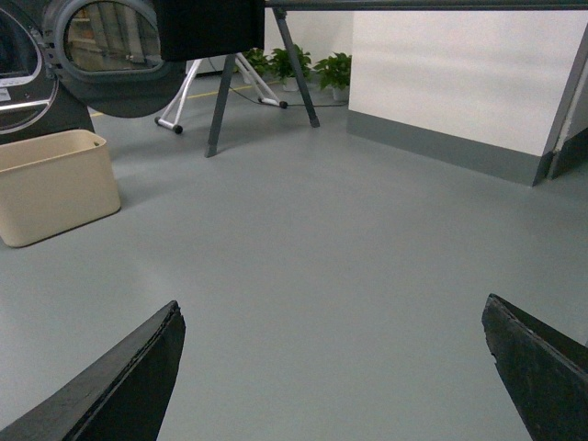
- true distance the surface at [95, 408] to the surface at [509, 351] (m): 0.09
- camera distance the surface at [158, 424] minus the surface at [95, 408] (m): 0.02
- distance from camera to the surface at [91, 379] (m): 0.07
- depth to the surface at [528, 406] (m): 0.08
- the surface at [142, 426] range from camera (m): 0.08
